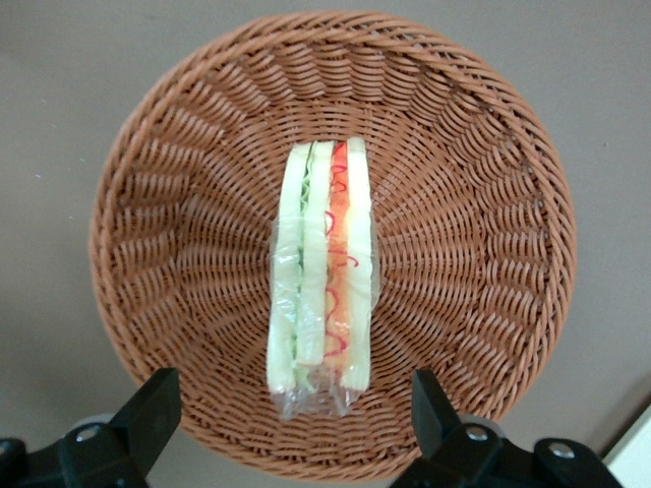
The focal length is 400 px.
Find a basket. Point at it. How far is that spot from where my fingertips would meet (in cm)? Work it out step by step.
Where the fingertips would meet: pixel (299, 375), depth ~ 16.3 cm
Basket: pixel (478, 244), depth ~ 27.4 cm
Forward = object depth - fingertip depth = 27.4 - 16.3 = 11.1 cm
Right of the fingertips ~ 11.7 cm
Down from the fingertips ~ -5.6 cm
Straight-line distance = sqrt(forward**2 + right**2 + down**2) = sqrt(11.1**2 + 11.7**2 + (-5.6)**2) = 17.1 cm
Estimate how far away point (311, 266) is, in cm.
17.8
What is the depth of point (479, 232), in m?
0.27
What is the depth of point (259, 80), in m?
0.24
